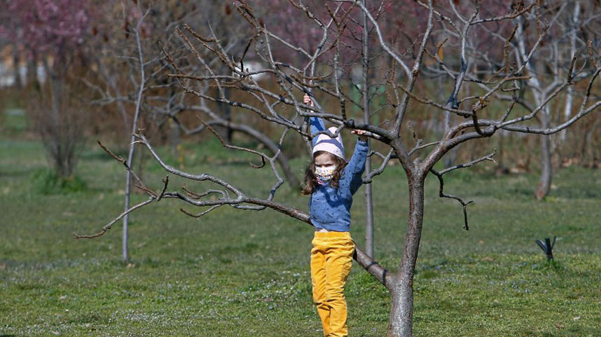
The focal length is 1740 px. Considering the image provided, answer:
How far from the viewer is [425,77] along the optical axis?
34031 millimetres

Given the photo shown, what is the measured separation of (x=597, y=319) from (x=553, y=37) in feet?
57.8

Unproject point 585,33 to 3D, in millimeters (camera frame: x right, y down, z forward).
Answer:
(4508, -2140, 27594)

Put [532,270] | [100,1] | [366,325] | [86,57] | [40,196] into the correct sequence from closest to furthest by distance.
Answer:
[366,325], [532,270], [40,196], [100,1], [86,57]

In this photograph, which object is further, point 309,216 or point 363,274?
point 363,274

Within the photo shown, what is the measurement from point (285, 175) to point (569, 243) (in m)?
13.8

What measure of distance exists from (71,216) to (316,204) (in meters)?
19.6

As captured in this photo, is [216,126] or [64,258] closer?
[64,258]

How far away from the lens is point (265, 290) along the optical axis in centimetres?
1747

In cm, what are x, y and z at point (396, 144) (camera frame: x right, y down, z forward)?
(58, -14, 1044)

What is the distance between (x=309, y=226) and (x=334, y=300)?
16.2 metres

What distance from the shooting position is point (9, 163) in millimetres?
50094

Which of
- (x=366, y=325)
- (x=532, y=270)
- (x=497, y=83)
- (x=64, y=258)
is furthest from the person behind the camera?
(x=64, y=258)

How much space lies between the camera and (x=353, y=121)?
383 inches

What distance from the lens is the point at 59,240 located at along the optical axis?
2644 centimetres

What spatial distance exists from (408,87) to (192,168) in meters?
33.8

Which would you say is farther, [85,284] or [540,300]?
[85,284]

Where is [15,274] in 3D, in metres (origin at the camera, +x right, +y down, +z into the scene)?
(-3.34, 1.24, 20.37)

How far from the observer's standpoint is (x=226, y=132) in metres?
52.7

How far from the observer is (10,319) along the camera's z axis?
15.7 m

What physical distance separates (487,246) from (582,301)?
7.54 m

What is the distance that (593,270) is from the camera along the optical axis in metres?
17.3

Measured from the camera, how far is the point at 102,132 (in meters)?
52.9
